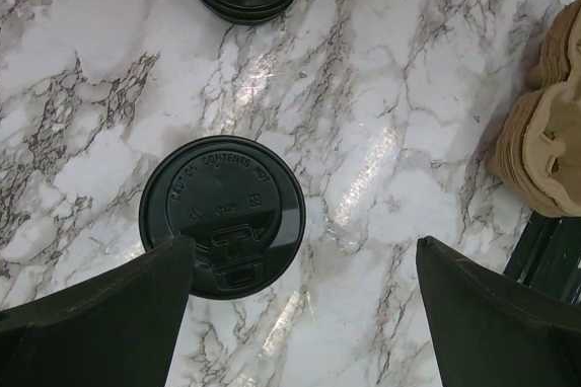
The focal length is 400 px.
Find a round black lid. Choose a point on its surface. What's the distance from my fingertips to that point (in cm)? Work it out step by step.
Where the fingertips would meet: pixel (304, 246), depth ≈ 14.9 cm
Round black lid: pixel (222, 214), depth ≈ 20.9 cm
Forward = object depth − fingertip depth = 20.9 − 14.9 = 6.0 cm
Right of the fingertips ≈ -4.5 cm
Down from the fingertips ≈ -0.9 cm
Distance = √(forward² + right² + down²) = √(6.0² + (-4.5)² + (-0.9)²) = 7.6 cm
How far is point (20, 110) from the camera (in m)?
0.283
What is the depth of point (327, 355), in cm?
34.3
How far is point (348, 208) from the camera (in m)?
0.355
